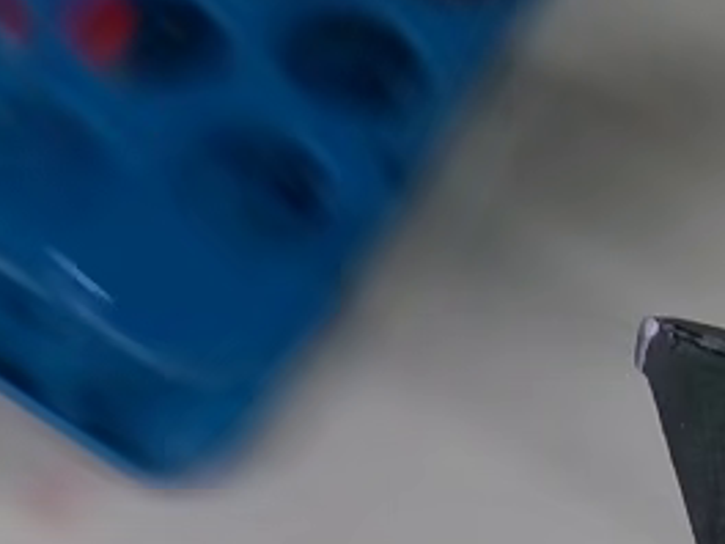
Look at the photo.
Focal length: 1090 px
Question: Is the point at column 484, row 157 at a shallower depth than the point at column 75, row 418? Reply YES or NO.
Answer: NO

Question: What is the direct line distance between the point at column 64, row 512 and the point at column 317, row 125? [meters]
Answer: That's roughly 0.083 m.

Question: How far back from the lens is the point at column 270, row 92? [meters]
Answer: I'd say 0.190 m.

Question: I'd like the distance from the camera to the point at column 193, row 504. [meters]
Answer: 0.200 m, roughly.

Question: The point at column 317, row 125 — depth? [meters]
Answer: About 0.189 m from the camera.

Question: Tell me the distance from the viewpoint to the point at column 64, row 512. [meters]
Answer: About 0.192 m.

Question: How distant is the point at column 127, row 416 from the point at column 270, row 92? [meters]
Answer: About 0.063 m apart.

